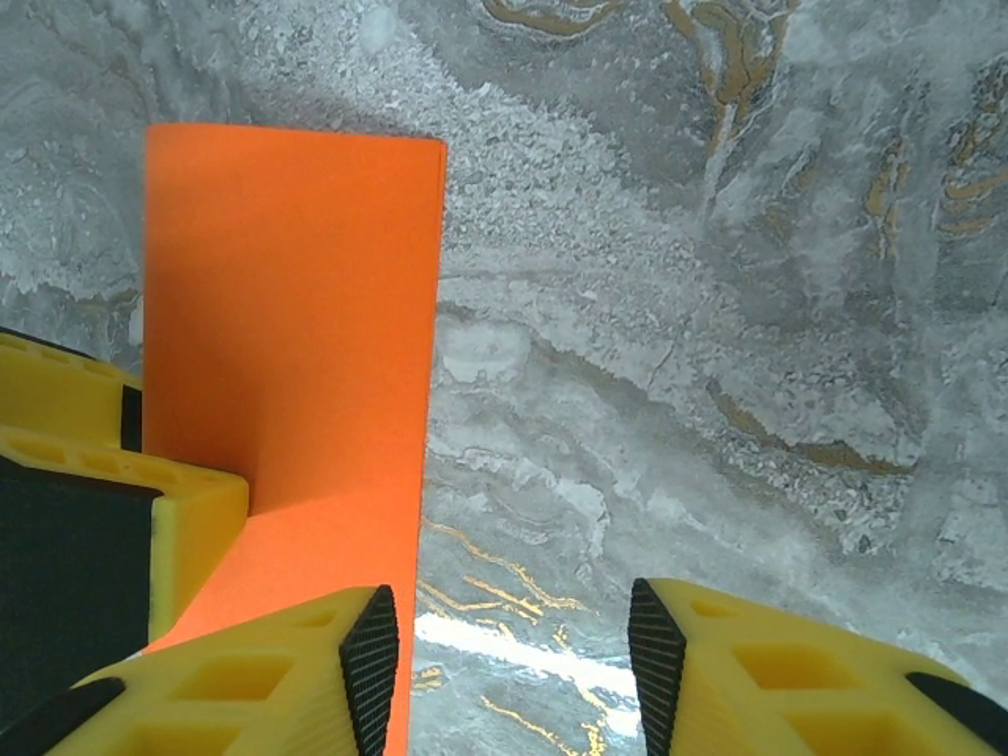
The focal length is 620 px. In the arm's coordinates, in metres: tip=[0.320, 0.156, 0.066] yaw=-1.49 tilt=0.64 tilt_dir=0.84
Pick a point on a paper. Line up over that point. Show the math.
Paper: pixel (300, 315)
Where the gripper would land: (617, 533)
Gap right in the image ≈ -0.082 m
Gap up in the image ≈ 0.054 m
Image right, in the arm's axes = (cos(yaw), sin(yaw)) = (cos(-1.49), sin(-1.49)) = (0.081, -0.997)
Image up, in the arm's axes = (-sin(yaw), cos(yaw)) = (0.997, 0.081)
Move = gap right × image right + gap up × image up = -0.082 × (0.081, -0.997) + 0.054 × (0.997, 0.081) = (0.047, 0.086) m
Target = tip + move = (0.320, 0.156) + (0.047, 0.086) = (0.367, 0.242) m
Distance to move = √(0.047² + 0.086²) = 0.098 m
Lined up already (within 0.02 m)? 0.098 ≥ 0.02, so no
